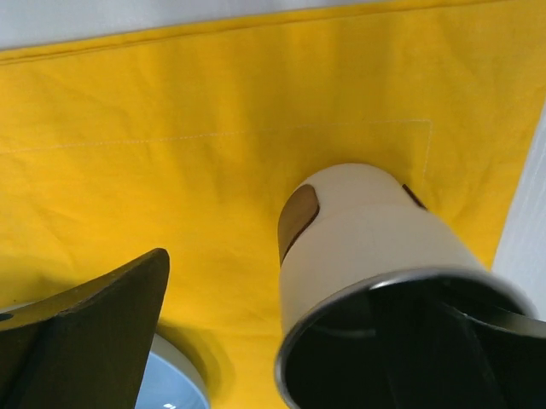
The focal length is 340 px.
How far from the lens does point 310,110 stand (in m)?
0.144

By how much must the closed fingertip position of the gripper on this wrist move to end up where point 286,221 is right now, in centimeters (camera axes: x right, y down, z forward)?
(1.0, -1.3, 0.5)

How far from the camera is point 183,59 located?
0.138m

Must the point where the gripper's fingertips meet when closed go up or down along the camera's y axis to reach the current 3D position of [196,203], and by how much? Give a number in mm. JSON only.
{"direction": "up", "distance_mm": 22}

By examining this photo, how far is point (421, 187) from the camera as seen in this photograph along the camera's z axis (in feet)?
0.522

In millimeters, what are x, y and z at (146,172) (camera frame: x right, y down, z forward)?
(-65, -18, 171)

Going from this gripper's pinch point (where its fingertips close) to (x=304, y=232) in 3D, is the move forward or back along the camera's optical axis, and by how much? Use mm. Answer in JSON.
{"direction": "back", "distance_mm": 21}

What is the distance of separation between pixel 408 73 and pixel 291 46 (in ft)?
0.157

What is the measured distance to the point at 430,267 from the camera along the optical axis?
9.3 cm

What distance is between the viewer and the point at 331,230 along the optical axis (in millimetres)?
117

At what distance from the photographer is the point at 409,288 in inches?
3.95

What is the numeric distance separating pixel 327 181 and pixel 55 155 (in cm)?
13.9

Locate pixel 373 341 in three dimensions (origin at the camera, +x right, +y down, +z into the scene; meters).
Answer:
(0.045, 0.061, 0.150)

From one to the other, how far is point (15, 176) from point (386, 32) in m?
0.199

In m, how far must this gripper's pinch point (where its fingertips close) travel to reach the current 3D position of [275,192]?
0.034

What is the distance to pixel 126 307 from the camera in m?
0.105

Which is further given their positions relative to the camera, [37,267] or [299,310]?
[37,267]

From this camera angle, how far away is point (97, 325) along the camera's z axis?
87 mm

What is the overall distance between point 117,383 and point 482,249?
17.7cm

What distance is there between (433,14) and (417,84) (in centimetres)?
2.5

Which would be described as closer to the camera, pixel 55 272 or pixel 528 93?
pixel 528 93

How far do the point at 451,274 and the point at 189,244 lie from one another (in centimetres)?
14.2

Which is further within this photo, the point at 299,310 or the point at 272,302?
the point at 272,302

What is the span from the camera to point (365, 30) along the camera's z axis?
12.5 centimetres

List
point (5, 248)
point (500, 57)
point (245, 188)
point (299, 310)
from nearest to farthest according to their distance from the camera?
point (299, 310) < point (500, 57) < point (245, 188) < point (5, 248)

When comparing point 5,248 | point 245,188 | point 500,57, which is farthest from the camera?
point 5,248

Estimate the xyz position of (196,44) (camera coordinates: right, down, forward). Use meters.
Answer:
(-0.031, -0.066, 0.134)
